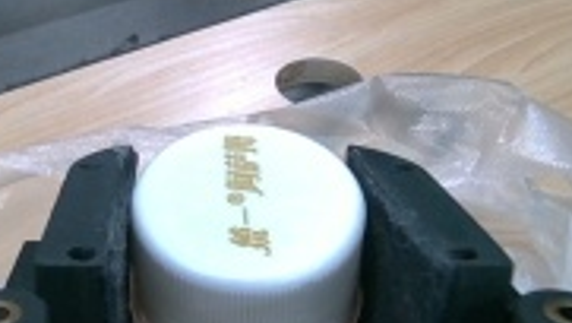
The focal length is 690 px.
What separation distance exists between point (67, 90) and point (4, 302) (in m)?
0.33

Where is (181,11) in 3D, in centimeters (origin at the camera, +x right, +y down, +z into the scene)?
(-25.1, -35.7, 161.6)

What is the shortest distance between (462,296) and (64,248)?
4.1cm

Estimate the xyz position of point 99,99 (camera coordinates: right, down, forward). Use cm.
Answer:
(-10.5, -3.5, 37.5)

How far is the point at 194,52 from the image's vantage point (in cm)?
41.4

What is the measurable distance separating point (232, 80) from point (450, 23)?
0.493ft

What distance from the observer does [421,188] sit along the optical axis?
0.303 feet

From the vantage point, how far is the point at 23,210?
221 mm

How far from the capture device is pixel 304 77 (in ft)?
1.32

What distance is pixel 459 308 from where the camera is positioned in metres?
0.07

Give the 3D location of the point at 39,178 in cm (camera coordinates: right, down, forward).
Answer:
(-8.0, 0.6, 21.4)

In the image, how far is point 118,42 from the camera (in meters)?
1.50

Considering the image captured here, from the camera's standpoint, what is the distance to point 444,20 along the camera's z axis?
0.46 meters

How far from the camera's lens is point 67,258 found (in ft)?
0.23

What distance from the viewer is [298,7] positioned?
46.1cm
